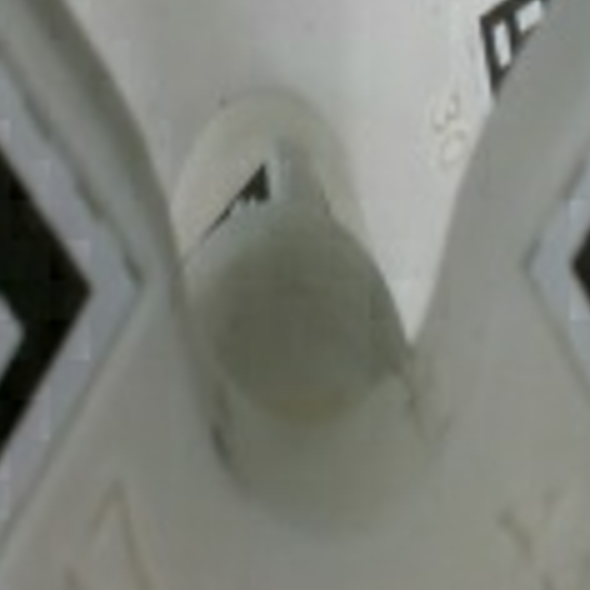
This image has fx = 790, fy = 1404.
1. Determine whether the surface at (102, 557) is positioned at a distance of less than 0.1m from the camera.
Yes
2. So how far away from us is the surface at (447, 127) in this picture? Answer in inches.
6.4in
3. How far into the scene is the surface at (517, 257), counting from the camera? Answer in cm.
6.1cm
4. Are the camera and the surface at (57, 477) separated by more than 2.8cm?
Yes
